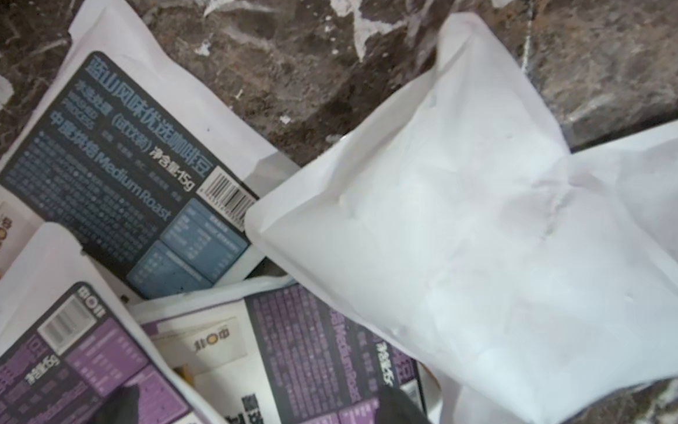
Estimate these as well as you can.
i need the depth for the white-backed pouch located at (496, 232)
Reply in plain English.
Roughly 14.1 cm from the viewpoint.
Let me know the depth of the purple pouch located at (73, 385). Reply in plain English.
The camera is 12.4 cm from the purple pouch located at (73, 385).
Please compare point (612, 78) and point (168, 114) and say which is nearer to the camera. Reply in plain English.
Point (168, 114) is nearer the lens.
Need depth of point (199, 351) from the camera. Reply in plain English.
13.6 cm.
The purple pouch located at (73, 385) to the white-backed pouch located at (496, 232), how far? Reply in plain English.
I'd say 15.1 cm.
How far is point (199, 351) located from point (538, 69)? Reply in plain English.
~15.1 cm
